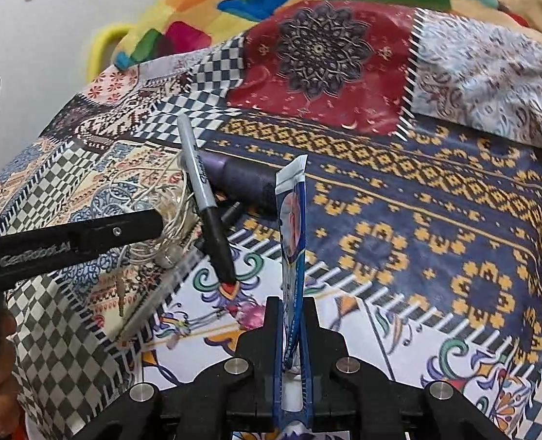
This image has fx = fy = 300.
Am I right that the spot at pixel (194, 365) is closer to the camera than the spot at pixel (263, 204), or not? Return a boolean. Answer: True
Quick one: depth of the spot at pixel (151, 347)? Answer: 6.8 inches
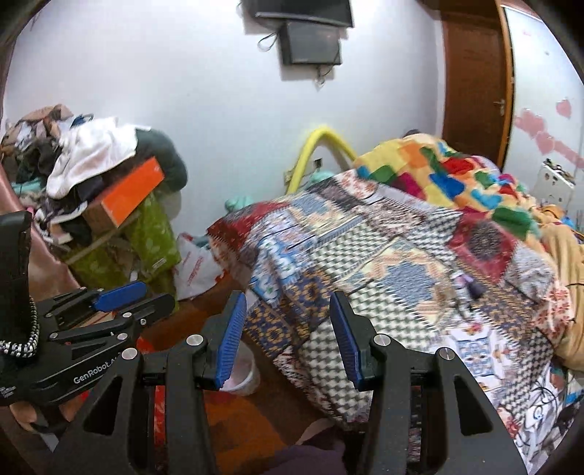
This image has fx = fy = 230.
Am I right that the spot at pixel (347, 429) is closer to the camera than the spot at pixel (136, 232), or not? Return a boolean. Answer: True
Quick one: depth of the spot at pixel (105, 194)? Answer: 19.2 inches
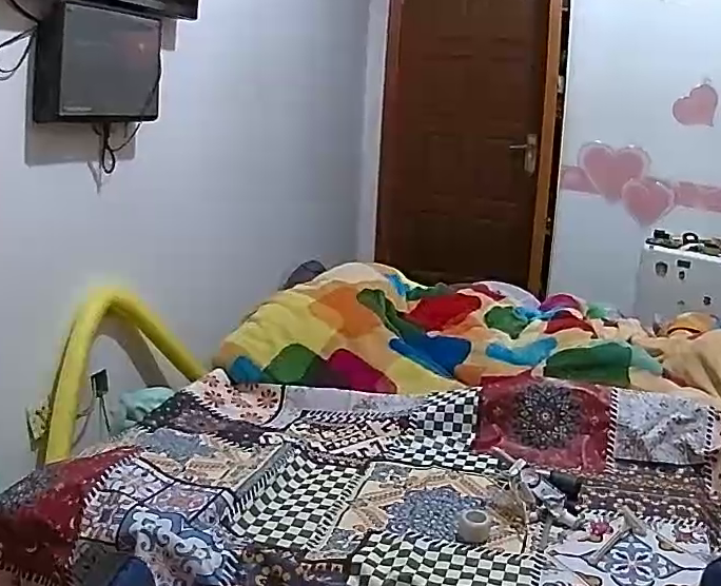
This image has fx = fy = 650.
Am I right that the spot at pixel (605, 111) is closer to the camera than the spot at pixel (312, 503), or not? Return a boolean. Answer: False
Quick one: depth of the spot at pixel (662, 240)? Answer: 86.2 inches
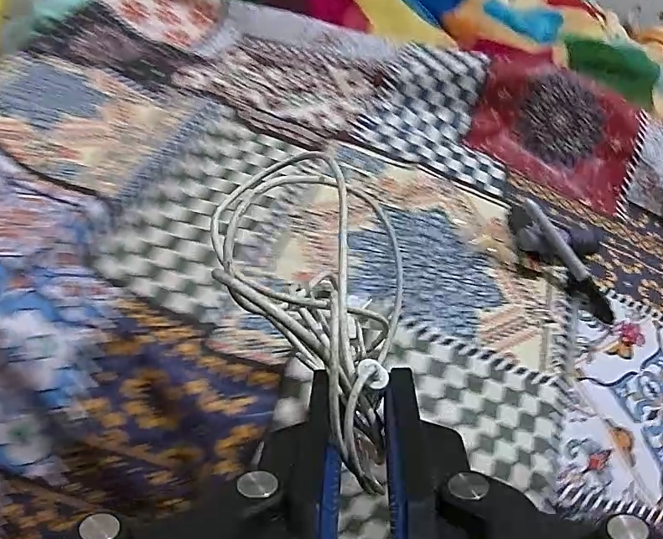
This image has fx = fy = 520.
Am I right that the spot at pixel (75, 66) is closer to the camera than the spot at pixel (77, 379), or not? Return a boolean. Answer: False
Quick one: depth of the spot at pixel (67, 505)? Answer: 11.6 inches
